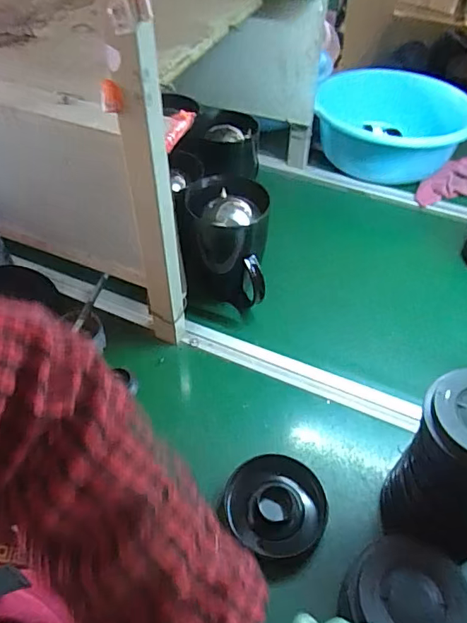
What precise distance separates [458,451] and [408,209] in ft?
2.342

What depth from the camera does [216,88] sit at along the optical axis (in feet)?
3.294

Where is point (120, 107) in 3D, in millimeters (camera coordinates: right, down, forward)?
(-118, -213, 506)

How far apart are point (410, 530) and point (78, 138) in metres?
0.600

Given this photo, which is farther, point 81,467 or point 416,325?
point 416,325

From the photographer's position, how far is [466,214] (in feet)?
3.335

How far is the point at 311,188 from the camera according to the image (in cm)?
110.9

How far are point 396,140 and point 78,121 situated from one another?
26.98 inches

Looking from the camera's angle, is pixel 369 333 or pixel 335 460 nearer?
pixel 335 460

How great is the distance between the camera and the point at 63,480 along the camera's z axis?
0.263 m

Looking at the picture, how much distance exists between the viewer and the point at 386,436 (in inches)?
26.13

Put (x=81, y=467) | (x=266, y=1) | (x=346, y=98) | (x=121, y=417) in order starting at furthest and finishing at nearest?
1. (x=346, y=98)
2. (x=266, y=1)
3. (x=121, y=417)
4. (x=81, y=467)

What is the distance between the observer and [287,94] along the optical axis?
1.004 meters

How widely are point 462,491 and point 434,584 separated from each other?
0.096m

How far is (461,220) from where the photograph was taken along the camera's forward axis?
99.6 centimetres

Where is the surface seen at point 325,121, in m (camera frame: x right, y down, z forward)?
(0.195, -0.402, 1.021)

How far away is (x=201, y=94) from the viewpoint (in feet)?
3.326

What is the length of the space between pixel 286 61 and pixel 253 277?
480 millimetres

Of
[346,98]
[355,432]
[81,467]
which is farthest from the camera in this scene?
[346,98]

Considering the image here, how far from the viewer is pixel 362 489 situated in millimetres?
617

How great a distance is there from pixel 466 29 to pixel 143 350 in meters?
1.898

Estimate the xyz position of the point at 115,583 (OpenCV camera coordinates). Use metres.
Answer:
(-0.064, 0.147, 0.265)
